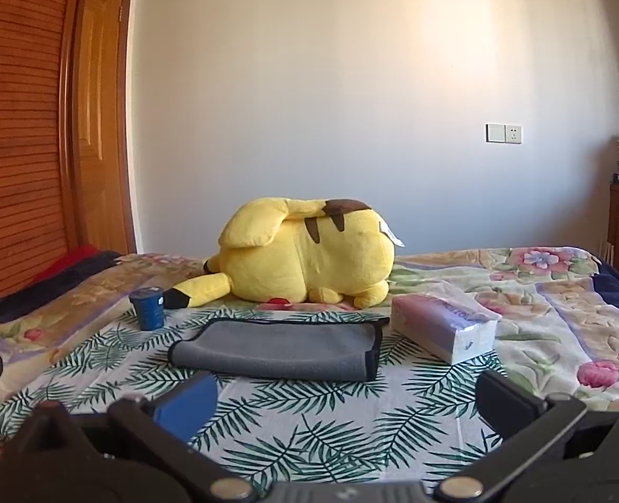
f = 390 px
pixel (399, 164) camera range - 1.7 meters
depth at pixel (240, 311) - 0.7 meters
distance from camera to pixel (601, 10) - 1.3 meters
lens-to-pixel (615, 0) distance - 1.2 meters
straight-line distance pixel (601, 10) to pixel (239, 357) - 2.2 meters
camera-to-pixel (183, 275) distance - 1.0 meters
closer to camera (pixel (508, 147) vs pixel (239, 357)) - Pixel (239, 357)
distance pixel (399, 164) to pixel (615, 0) - 1.5 meters
